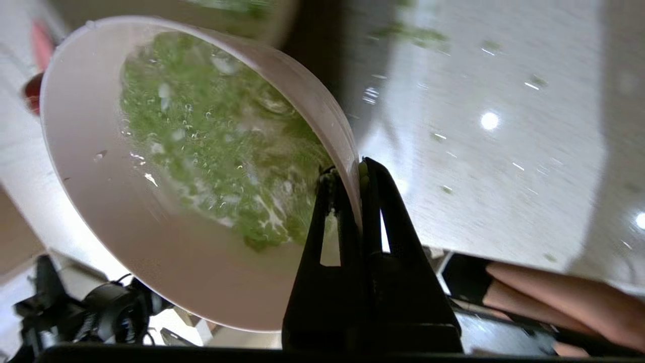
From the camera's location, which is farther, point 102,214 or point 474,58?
point 474,58

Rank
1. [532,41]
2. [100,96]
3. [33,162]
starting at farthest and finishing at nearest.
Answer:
[33,162], [532,41], [100,96]

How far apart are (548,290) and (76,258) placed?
1.27 m

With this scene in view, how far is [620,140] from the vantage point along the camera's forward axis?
10.99 inches

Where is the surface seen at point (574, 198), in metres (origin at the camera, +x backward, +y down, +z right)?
(-0.317, 0.017, 0.248)

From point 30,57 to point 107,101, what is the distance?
26.61 inches

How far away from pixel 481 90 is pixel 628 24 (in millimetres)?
107

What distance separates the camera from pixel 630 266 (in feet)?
1.07

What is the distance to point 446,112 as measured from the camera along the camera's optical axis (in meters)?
0.33

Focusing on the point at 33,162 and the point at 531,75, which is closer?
the point at 531,75

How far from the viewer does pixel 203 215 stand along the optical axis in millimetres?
196

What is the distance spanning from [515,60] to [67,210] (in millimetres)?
902

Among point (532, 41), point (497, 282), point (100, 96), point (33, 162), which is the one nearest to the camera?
point (100, 96)

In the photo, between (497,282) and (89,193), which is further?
(497,282)

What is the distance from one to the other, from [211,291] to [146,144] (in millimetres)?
90

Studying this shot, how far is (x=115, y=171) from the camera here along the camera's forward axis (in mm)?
176

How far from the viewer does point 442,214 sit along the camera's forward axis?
382mm

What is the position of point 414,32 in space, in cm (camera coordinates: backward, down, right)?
(-30.5, -14.2, 8.6)

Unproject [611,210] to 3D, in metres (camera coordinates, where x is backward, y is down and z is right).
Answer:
(-0.307, 0.027, 0.278)

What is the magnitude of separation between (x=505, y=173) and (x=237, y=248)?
0.928 ft

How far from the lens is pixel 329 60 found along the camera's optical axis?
35.6 centimetres

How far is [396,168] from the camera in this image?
0.39 m

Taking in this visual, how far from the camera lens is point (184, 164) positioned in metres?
0.18
